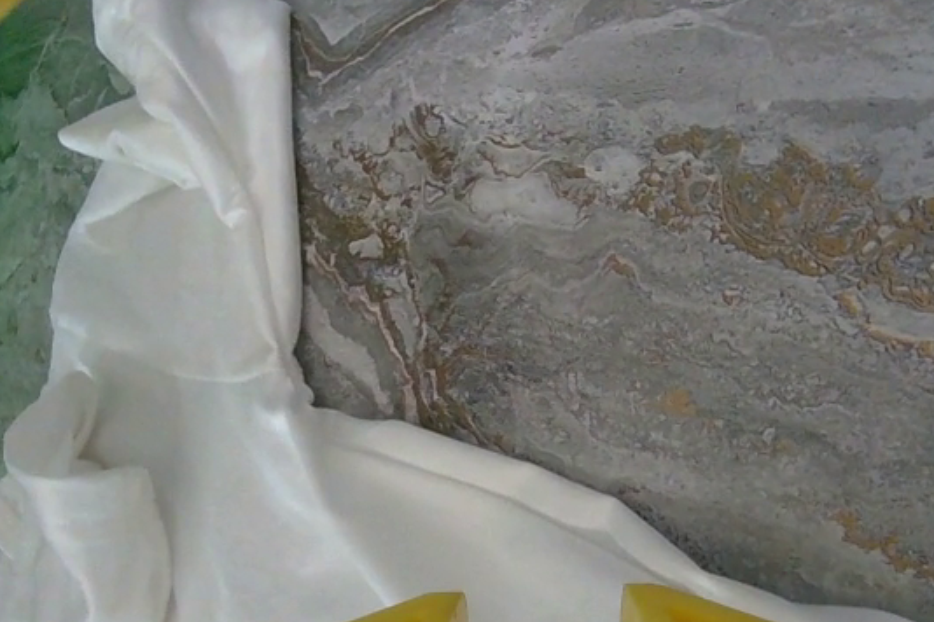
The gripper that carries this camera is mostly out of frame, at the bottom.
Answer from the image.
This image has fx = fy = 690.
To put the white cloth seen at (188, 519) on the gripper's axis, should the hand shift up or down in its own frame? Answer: down
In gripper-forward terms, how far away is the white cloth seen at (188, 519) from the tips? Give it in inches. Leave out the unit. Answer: 5.9
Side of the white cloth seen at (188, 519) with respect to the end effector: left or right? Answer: left
